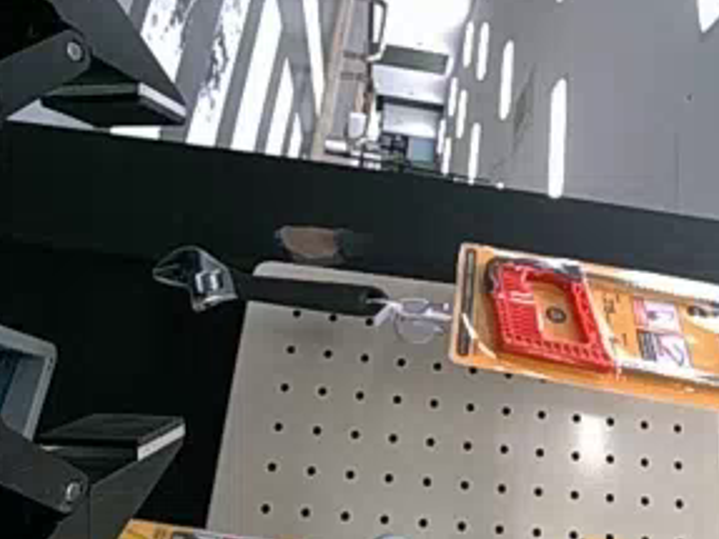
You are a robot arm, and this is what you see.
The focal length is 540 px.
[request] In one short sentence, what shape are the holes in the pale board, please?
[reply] The holes are round.
[request] Under 510 mm from the camera, the packaged saw at [632, 329]?
[reply] yes
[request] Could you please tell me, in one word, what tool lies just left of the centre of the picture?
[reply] Wrench
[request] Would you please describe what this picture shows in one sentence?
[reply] An adjustable wrench with a black handle and a packaged tool with a red handle hang in front of a pale perforated board, with black gripper fingers at the left and a bright indoor space in the background.
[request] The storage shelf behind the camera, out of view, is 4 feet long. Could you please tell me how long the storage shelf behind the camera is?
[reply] 4 feet long
